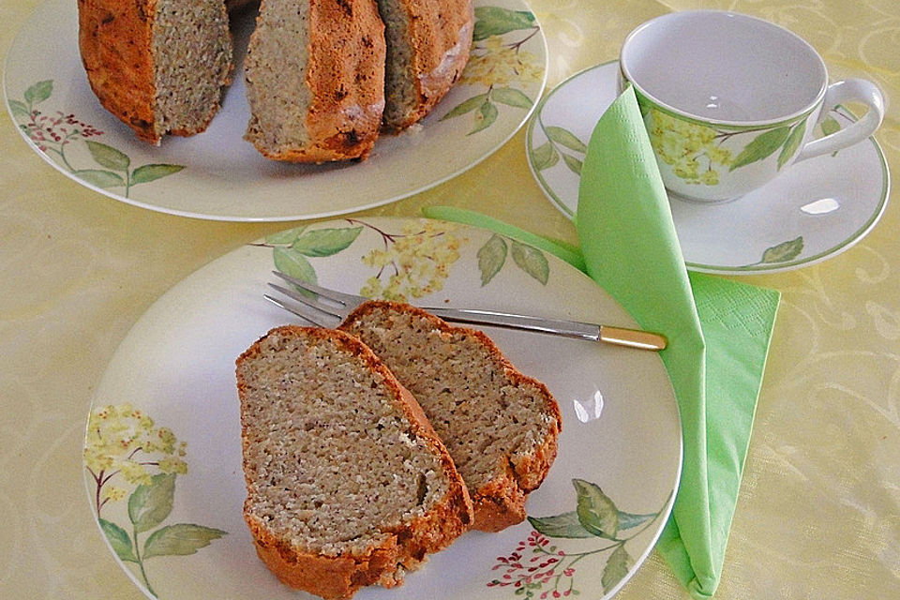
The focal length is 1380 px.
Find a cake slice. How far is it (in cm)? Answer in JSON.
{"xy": [469, 404], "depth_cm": 46.5}
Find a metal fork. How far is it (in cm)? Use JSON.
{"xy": [348, 302], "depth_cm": 49.9}
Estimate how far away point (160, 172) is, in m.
0.544
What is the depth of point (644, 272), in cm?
48.6
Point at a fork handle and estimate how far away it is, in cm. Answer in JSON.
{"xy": [556, 328], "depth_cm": 48.2}
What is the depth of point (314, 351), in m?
0.471
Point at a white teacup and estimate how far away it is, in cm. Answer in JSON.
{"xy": [734, 100], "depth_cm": 57.4}
